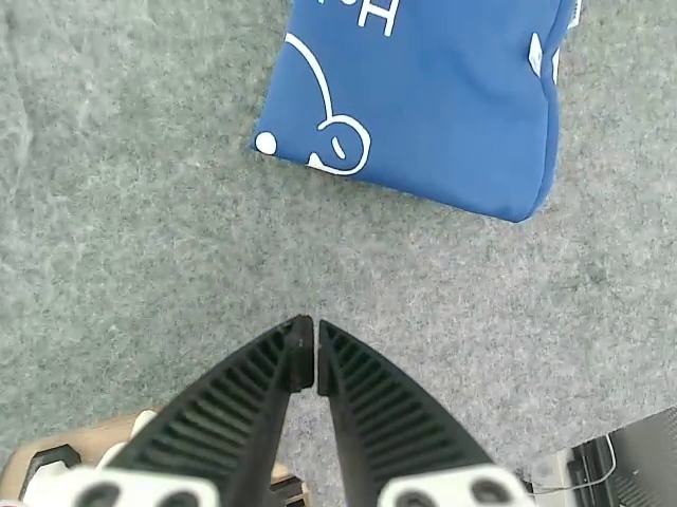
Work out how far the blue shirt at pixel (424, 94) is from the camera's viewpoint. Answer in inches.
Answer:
approximately 8.9 in
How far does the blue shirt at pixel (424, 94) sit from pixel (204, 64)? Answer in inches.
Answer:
approximately 4.3 in
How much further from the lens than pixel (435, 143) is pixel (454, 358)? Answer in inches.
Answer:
approximately 2.0 in
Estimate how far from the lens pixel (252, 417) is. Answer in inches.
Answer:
approximately 3.7 in
